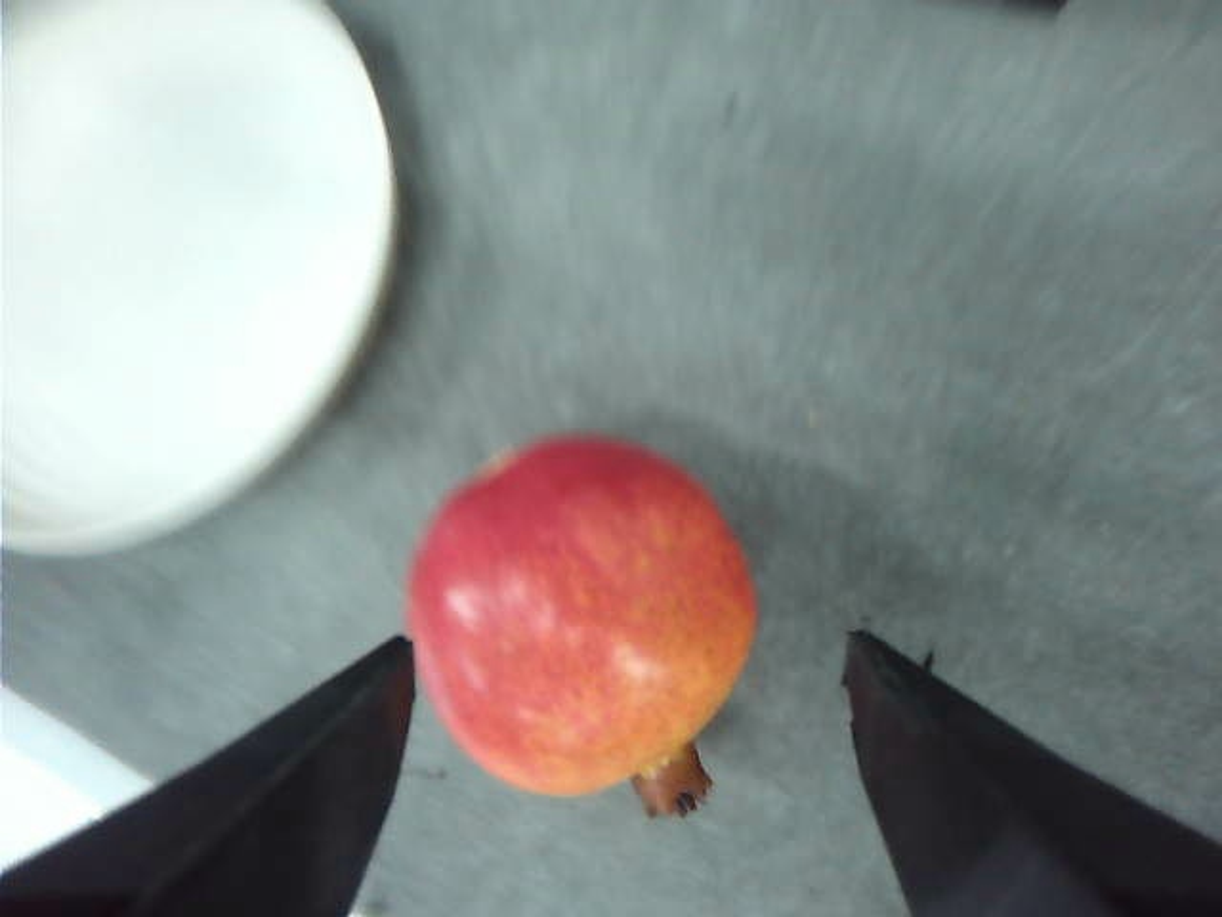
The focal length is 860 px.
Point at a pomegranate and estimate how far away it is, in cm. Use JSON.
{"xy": [583, 612], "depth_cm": 16.3}
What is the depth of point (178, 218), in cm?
29.5
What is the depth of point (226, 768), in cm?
8.7
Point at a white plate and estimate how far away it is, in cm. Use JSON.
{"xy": [172, 251], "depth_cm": 29.3}
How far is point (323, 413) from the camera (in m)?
0.27
